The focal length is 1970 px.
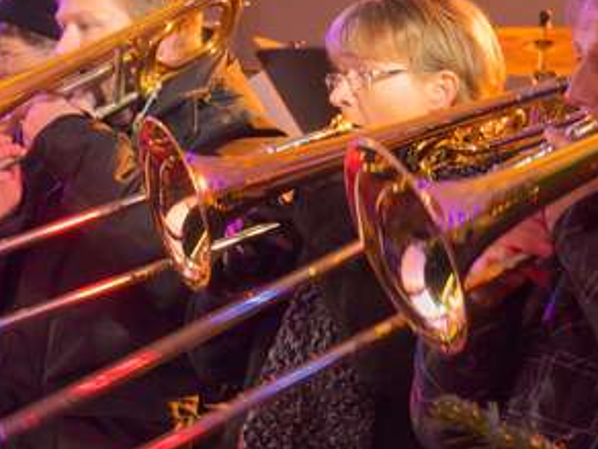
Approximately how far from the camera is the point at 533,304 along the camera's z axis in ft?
7.89

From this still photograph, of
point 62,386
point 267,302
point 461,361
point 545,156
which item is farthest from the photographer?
point 62,386

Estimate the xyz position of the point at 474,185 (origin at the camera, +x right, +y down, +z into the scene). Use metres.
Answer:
(0.17, -0.04, 1.95)

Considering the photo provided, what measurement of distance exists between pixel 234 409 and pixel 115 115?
108 cm

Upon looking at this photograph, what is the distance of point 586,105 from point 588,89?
2 centimetres

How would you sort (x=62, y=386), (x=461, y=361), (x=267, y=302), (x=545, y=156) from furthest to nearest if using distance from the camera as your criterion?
(x=62, y=386) → (x=267, y=302) → (x=461, y=361) → (x=545, y=156)

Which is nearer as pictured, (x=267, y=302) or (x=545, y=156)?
(x=545, y=156)

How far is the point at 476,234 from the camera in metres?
1.95

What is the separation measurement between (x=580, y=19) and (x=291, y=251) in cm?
86

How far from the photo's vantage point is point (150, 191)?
2.90 metres

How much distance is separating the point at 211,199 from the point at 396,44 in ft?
1.24

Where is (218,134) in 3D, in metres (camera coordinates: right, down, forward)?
(-0.14, -0.15, 3.37)

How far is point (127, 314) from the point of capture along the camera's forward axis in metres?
3.37

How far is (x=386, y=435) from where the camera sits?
2.74m

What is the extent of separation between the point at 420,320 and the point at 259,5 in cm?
599

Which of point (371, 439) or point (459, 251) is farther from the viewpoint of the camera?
point (371, 439)

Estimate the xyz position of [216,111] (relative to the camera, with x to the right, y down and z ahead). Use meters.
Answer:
(-0.14, -0.20, 3.44)

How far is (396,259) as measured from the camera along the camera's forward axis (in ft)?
6.98

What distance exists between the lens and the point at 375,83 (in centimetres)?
291

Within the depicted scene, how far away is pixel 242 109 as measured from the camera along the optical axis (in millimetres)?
3439

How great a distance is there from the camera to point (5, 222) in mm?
3492

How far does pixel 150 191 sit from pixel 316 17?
5.11 meters

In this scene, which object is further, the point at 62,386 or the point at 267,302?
the point at 62,386
